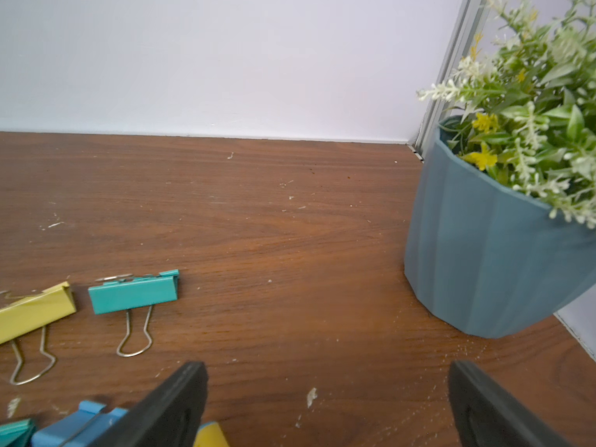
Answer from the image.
how far past the spot at pixel (122, 360) is the spot at pixel (66, 121), depth-wise
(1) 16.2 inches (2) 9.1 inches (3) 28.7 inches (4) 51.0 inches
2
am i right that the spot at pixel (211, 415) is further from camera than the spot at pixel (189, 232)
(1) Yes (2) No
2
From this vantage point, how far off is the spot at pixel (526, 312)?
(1) 20.4 inches (2) 9.4 inches (3) 13.8 inches (4) 6.4 inches
4
I need to know which is nearer the camera, the spot at pixel (516, 344) or the spot at pixel (184, 131).
(1) the spot at pixel (184, 131) (2) the spot at pixel (516, 344)
2
